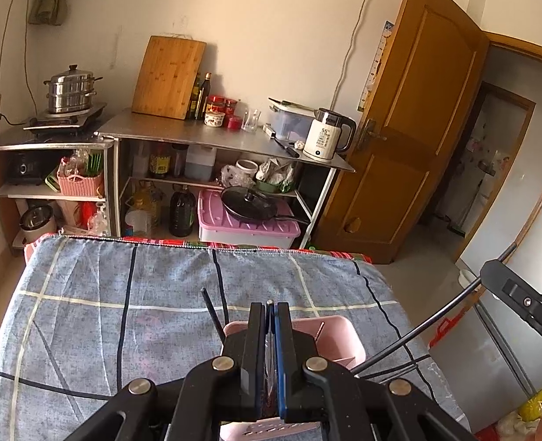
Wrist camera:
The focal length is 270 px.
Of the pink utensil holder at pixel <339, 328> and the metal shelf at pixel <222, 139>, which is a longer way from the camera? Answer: the metal shelf
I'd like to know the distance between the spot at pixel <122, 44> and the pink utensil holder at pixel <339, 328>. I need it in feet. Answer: 5.2 ft
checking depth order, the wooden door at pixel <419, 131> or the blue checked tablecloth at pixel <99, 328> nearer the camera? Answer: the blue checked tablecloth
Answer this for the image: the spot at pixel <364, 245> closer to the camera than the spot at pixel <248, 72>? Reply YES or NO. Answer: NO
